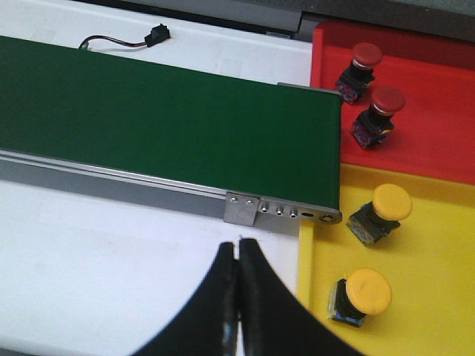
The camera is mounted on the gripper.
Query: Which is nearer to bumping into the top border of the picture: the red-capped button at <367, 53> or the yellow button at <368, 289>?
Result: the red-capped button
Query: If the gripper must avoid moving toward the yellow button at <368, 289>, should it shift right or left in the camera image?
Result: left
Query: If a curtain were drawn across the photo starting from the left edge, would the yellow button at <368, 289> be hidden before the centre is?
Result: no
